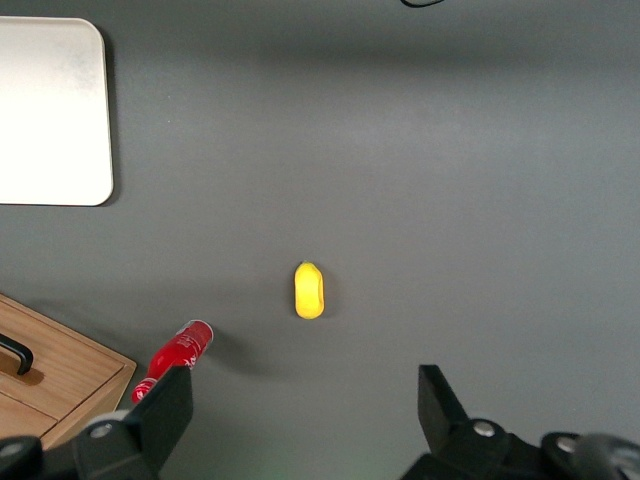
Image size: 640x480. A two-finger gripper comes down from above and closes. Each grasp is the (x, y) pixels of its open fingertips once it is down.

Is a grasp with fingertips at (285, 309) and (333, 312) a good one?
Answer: Yes

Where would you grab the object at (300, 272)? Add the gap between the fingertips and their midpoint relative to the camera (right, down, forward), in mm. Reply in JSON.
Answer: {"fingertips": [[290, 288], [329, 287]], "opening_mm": 59, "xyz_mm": [-22, 74, 592]}

